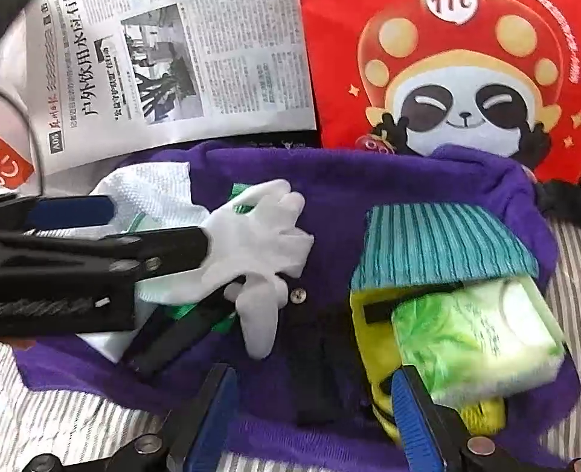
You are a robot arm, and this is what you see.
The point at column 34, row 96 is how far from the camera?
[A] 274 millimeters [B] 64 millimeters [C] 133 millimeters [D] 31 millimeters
A

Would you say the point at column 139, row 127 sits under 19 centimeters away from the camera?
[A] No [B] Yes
A

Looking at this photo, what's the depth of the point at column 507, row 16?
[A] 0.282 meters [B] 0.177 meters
B

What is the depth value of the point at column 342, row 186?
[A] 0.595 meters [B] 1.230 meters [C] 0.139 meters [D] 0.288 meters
D

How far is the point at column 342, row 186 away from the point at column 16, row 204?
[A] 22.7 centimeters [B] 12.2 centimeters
A

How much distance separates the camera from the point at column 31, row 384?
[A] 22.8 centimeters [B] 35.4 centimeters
A

